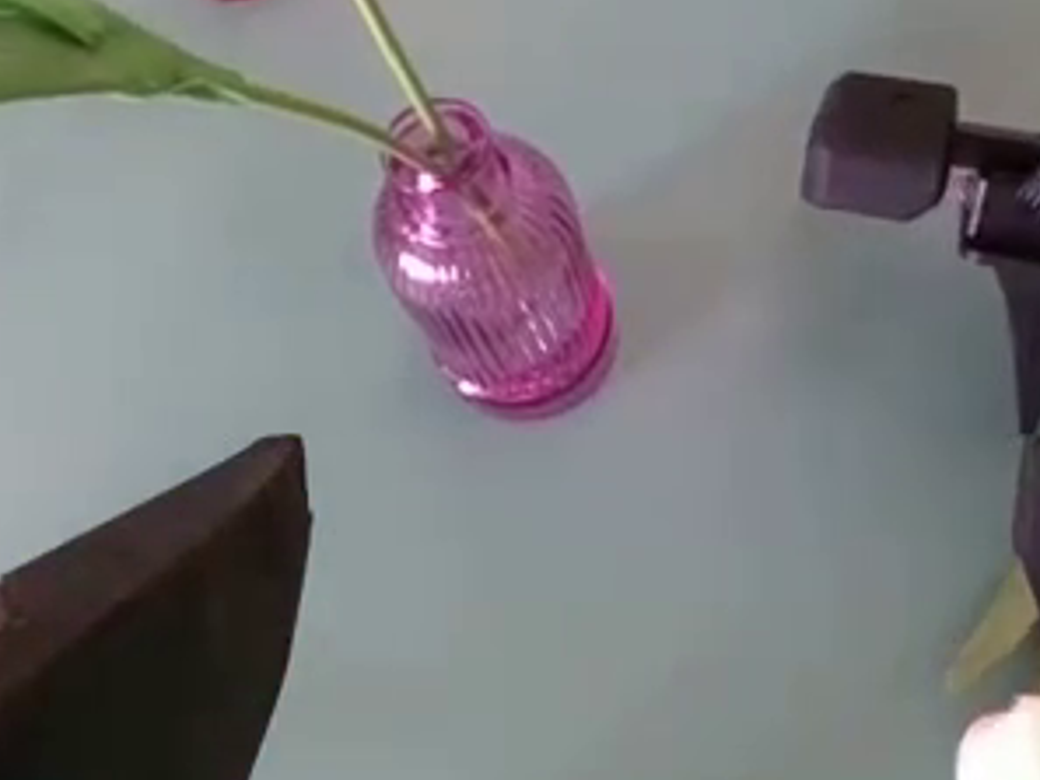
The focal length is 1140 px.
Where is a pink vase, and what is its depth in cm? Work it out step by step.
Position in the image: (495, 278)
Edges: (404, 305), (579, 217)
Size in the image = √((579 − 404)² + (305 − 217)²) = 196 px
Real size ≈ 5.8 cm
Depth = focal length × real size / size in the image = 1140 × 5.8 / 196 = 33.7 cm
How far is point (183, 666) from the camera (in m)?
0.079
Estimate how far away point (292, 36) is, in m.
0.489
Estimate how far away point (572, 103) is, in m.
0.450
